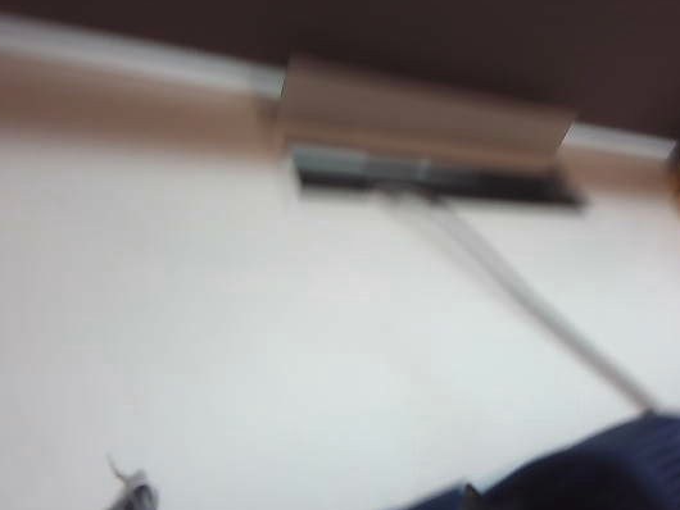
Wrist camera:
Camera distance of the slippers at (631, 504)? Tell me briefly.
Maybe 25.1 cm.

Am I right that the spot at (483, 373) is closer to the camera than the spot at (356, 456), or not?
no

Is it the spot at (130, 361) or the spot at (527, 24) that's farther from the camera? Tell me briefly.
The spot at (527, 24) is the farther one.

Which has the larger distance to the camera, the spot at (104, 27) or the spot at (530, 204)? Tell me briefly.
Farther: the spot at (530, 204)

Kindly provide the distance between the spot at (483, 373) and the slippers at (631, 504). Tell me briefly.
~17.9 cm

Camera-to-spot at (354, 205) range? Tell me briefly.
About 50.4 cm.

